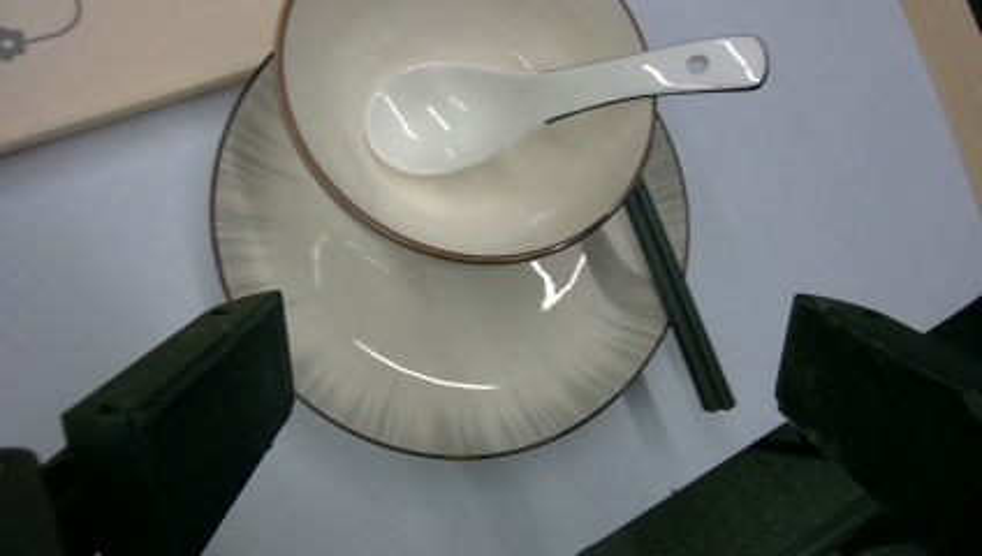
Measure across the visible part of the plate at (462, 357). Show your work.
True span ≈ 16.3 cm
Edges: (213, 208), (627, 381)
Span in pixels = √((627 − 213)² + (381 − 208)²) = 449 px
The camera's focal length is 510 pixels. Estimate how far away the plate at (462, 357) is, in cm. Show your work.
Distance from the camera = focal length × true span / span in pixels = 510 × 16.3 / 449 = 18.5 cm
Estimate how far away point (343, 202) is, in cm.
13.5
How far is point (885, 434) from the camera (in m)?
0.070
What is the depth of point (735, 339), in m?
0.241
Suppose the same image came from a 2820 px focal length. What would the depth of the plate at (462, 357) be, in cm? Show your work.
Distance from the camera = focal length × true span / span in pixels = 2820 × 16.3 / 449 = 102.4 cm
